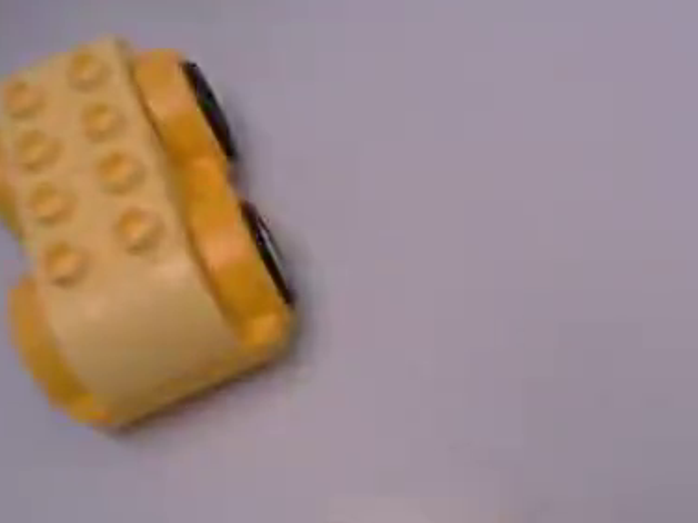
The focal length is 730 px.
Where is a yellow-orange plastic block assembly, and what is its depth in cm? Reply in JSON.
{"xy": [155, 295], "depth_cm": 14.8}
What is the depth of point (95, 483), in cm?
17.5
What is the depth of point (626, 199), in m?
0.187
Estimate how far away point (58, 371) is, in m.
0.155
